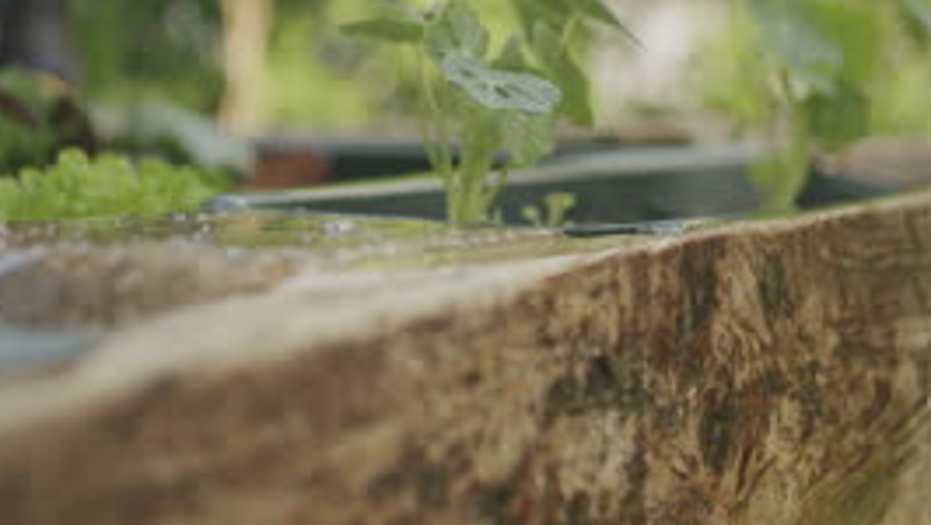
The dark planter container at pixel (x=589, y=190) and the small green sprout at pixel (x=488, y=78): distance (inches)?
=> 10.7
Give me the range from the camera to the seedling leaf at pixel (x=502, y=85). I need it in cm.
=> 81.1
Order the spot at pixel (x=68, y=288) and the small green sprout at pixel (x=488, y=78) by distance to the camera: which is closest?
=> spot at pixel (x=68, y=288)
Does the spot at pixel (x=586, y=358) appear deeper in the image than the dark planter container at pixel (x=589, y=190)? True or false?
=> false
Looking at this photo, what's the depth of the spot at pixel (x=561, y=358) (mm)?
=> 704
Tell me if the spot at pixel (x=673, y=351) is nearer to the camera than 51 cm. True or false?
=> false
